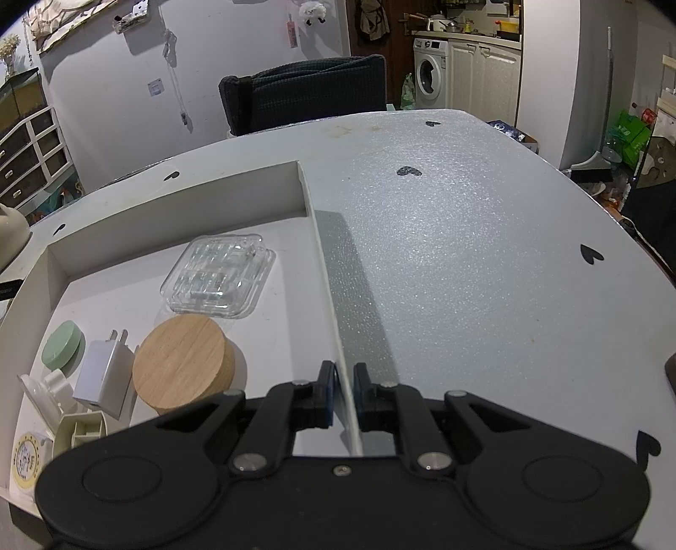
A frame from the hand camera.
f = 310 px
**Question:** How much greater is the camera distance to the point at (233, 61) than to the tray located at (299, 282)? No need to be exact. Say it as you would aloud.
**Answer:** five hundred seventy-one millimetres

**Question:** What distance is the point at (524, 196) from the camera at? No need to be exact. Say it as you would aloud.
**Answer:** two hundred eighty-one millimetres

**Question:** Has the point at (395, 61) got more than 3900 millimetres of space between it and the camera?
**Answer:** no

**Question:** Guess how far the point at (365, 334) is from the lens. No need to be exact. Say it as you would aloud.
**Answer:** one hundred eighty-eight millimetres

**Question:** Tell me if the point at (212, 374) is beyond 400 millimetres from the camera.
**Answer:** no

**Question:** Tell me how far into the scene the point at (97, 231) sits, measured from the camera. No need to be exact. Say it as you would aloud.
**Answer:** two hundred forty-eight millimetres

**Question:** I'd like to know the distance between the point at (212, 374) and the tray located at (299, 282). No need to be exact. Say it as you would aloud.
**Answer:** ninety-two millimetres

